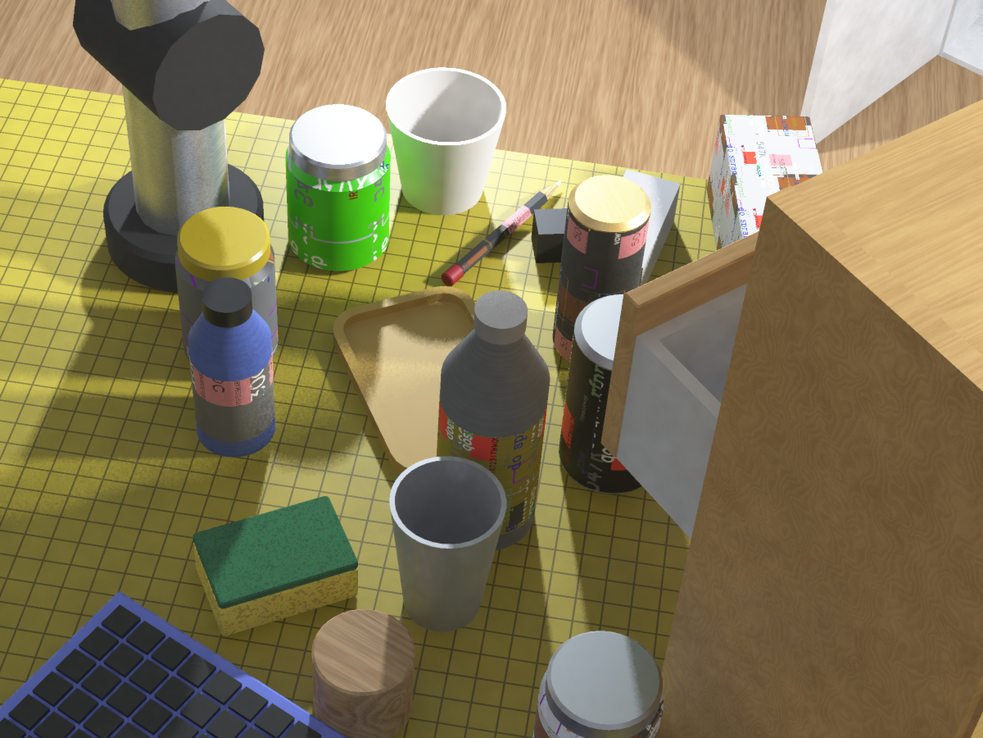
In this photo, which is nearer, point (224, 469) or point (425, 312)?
point (224, 469)

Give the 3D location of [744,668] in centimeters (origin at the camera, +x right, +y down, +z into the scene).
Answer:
(12.8, 15.2, 95.0)

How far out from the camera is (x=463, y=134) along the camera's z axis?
138.2 cm

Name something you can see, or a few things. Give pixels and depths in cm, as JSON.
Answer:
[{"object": "pencil", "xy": [497, 236], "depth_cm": 133.8}, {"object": "cup", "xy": [448, 517], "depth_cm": 111.5}]

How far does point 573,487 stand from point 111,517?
0.292 metres

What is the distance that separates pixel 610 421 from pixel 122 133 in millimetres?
562

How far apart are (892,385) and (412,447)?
0.508 metres

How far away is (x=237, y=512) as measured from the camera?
1170 millimetres

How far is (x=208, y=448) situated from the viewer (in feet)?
3.941

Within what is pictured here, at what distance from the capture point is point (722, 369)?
1012 millimetres

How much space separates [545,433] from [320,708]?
10.42 inches

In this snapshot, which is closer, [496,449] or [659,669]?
[659,669]

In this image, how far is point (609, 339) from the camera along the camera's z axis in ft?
3.675

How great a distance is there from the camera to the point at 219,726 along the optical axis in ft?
3.434

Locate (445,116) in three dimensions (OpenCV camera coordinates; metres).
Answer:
(-0.034, -0.186, 1.377)

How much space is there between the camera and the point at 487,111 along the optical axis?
1356mm

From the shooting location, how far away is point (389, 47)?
2.662 metres

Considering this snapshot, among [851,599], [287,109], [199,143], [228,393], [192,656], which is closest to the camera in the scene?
[851,599]
